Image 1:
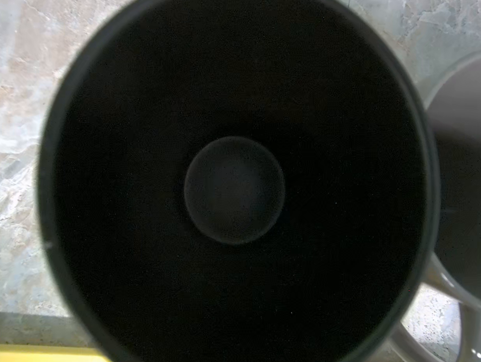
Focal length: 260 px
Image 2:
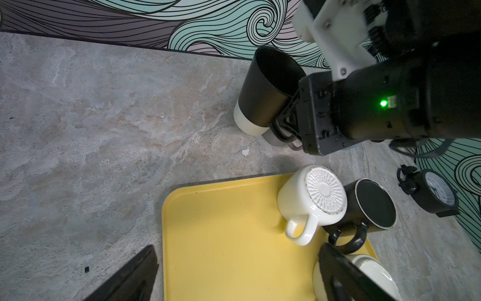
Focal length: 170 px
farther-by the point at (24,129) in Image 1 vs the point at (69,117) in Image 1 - 0.121 m
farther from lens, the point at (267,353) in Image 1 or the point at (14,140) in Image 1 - the point at (14,140) in Image 1
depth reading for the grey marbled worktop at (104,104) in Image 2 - 0.334 m
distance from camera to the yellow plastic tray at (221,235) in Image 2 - 0.279 m
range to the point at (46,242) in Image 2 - 0.221 m
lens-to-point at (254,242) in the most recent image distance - 0.288 m
